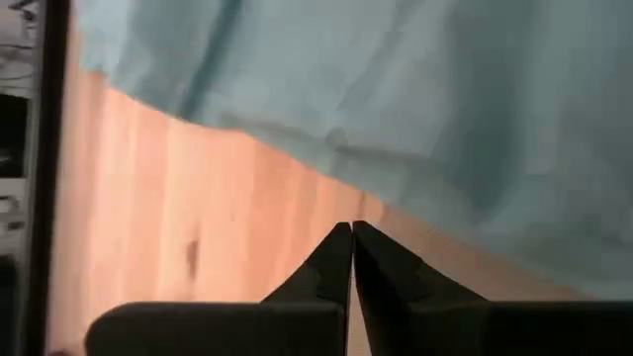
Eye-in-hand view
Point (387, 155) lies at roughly 5.8 in from the camera.
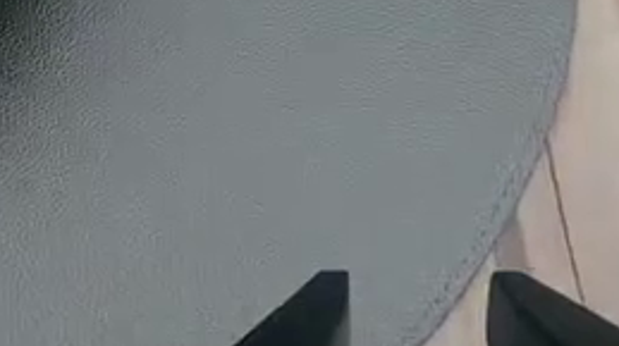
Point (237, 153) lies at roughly 7.8 in from the camera.
